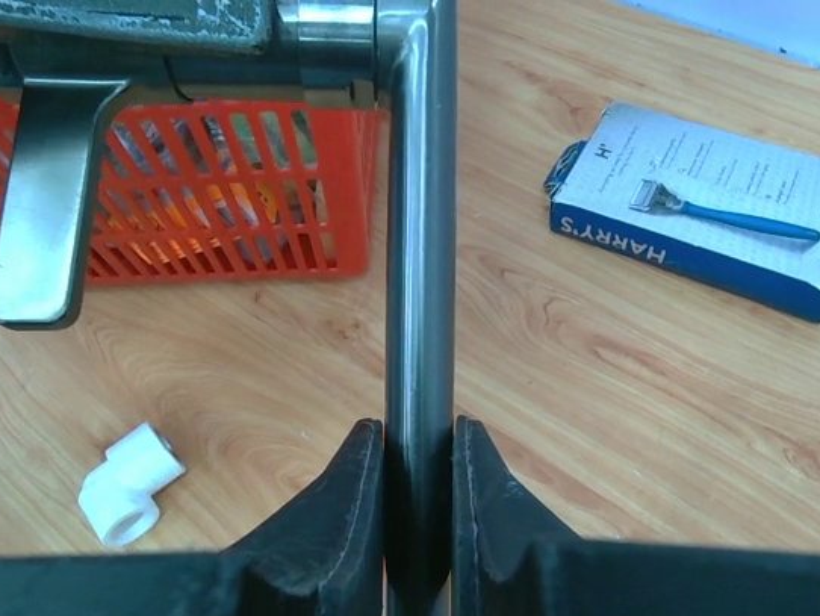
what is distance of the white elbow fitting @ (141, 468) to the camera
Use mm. 364
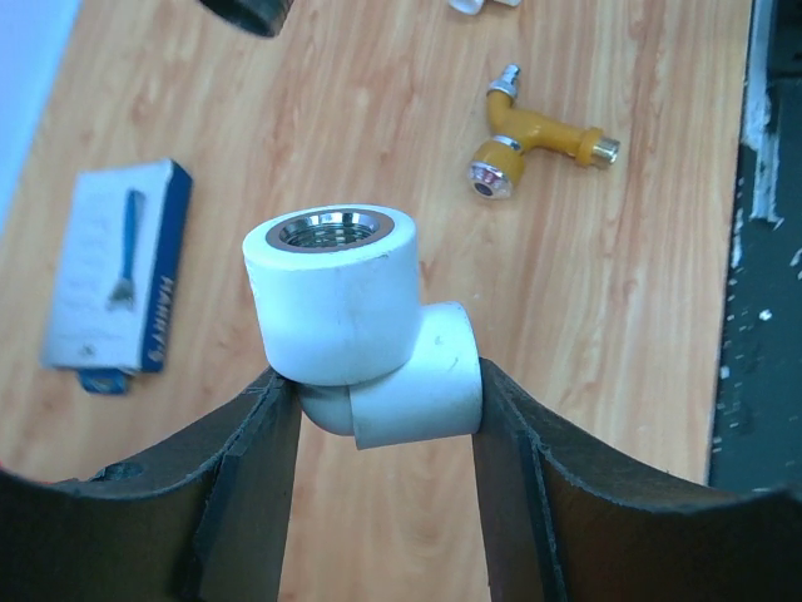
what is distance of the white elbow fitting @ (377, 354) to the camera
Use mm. 114
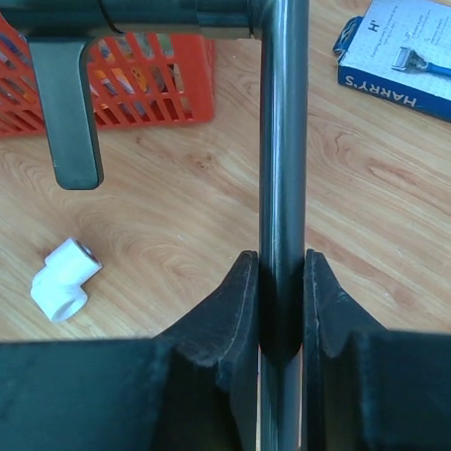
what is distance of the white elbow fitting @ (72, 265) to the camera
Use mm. 353
